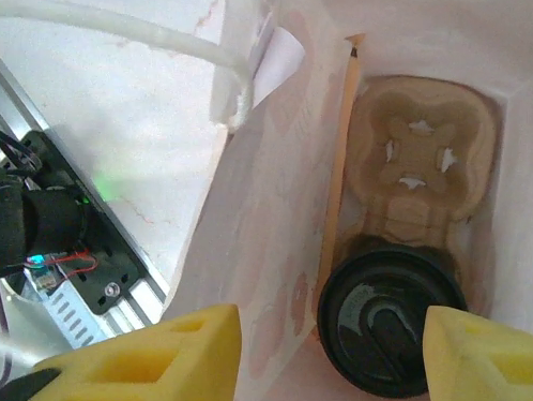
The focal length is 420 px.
**If both were the same real size, which would look bigger in the photo: the takeout coffee at 391,320 or the brown cardboard carrier at 420,159?**
The takeout coffee

**Going by the picture, should the takeout coffee at 391,320 be shifted right or left to make it less off-centre?**
Left

